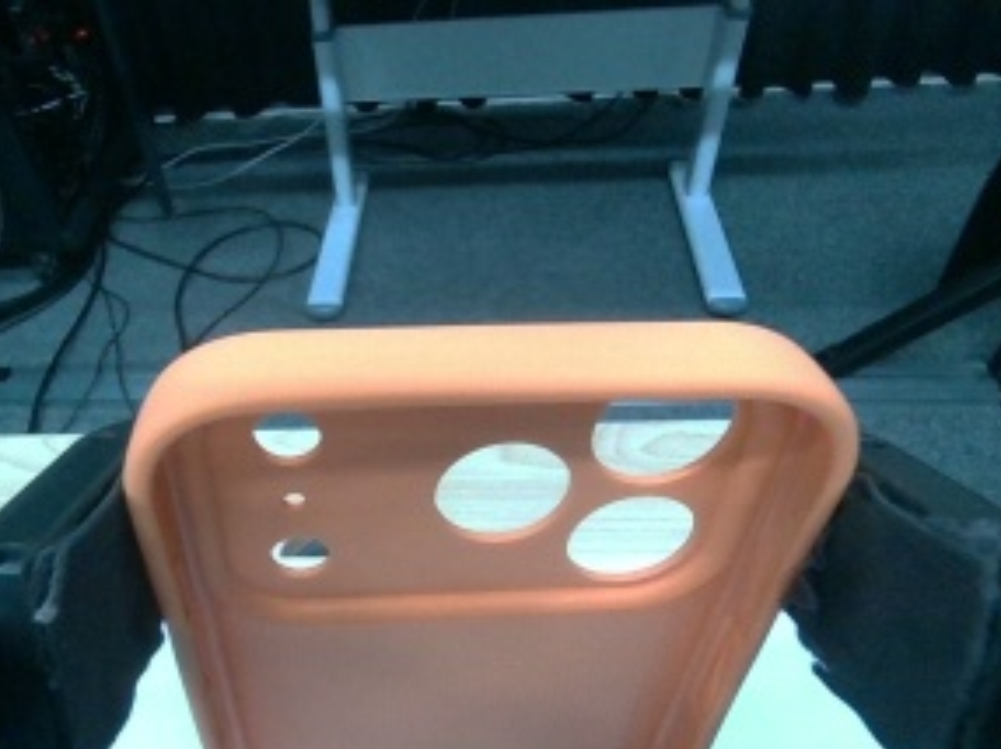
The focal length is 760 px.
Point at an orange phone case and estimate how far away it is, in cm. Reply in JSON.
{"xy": [453, 684], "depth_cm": 10.1}
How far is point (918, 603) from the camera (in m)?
0.070
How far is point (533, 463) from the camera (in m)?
0.399
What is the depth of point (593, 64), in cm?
144.9
